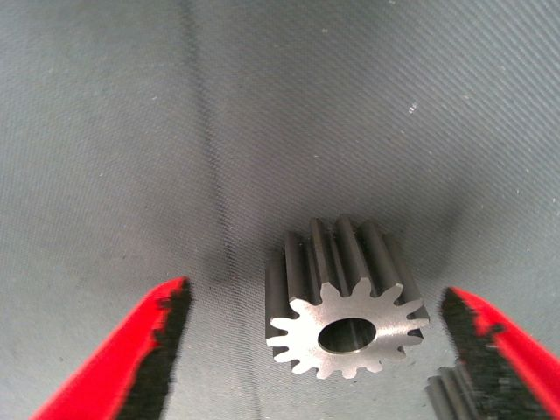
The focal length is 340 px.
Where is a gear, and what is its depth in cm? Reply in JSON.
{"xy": [348, 330], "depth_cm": 9.0}
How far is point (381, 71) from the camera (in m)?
0.07
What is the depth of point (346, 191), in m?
0.09
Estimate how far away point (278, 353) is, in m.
0.09
